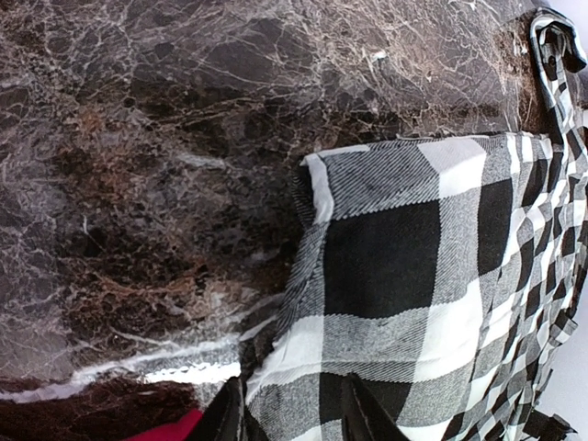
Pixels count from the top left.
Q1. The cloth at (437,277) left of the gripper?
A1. nope

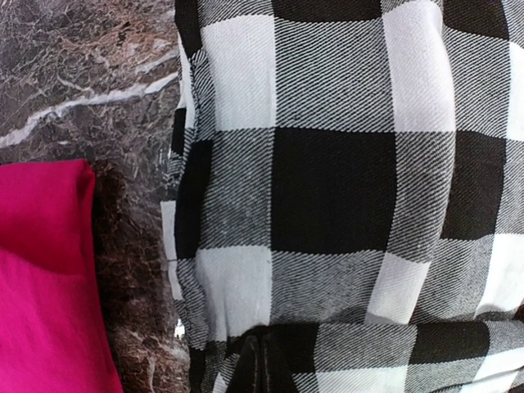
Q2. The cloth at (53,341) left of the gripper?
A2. yep

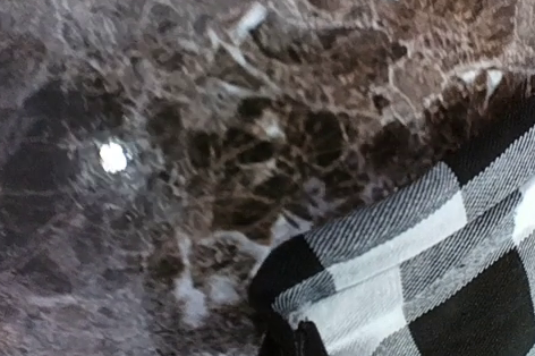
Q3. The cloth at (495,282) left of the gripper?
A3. nope

